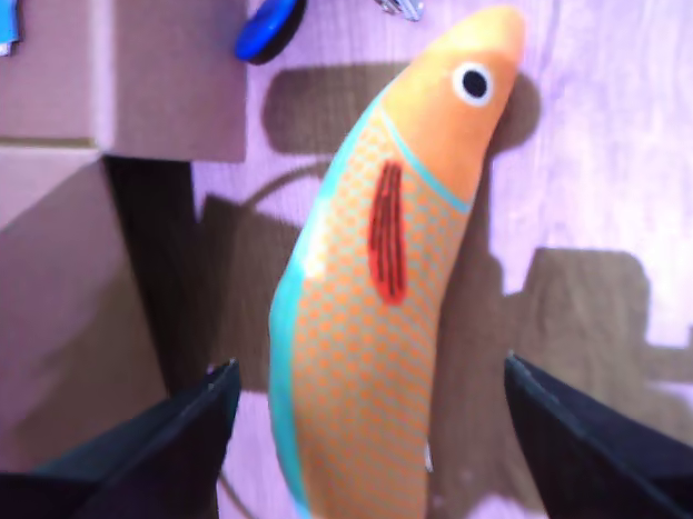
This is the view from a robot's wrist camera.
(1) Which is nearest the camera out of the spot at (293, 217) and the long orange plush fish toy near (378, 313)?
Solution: The long orange plush fish toy near (378, 313).
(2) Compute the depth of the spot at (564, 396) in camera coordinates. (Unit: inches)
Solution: 4.1 inches.
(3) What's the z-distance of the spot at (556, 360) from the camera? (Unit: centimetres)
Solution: 16.8 centimetres.
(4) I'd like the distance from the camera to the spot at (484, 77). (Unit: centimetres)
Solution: 13.8 centimetres.
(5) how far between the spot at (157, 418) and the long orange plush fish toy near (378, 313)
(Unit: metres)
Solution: 0.062 metres.
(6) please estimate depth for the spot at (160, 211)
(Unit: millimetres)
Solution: 221 millimetres.
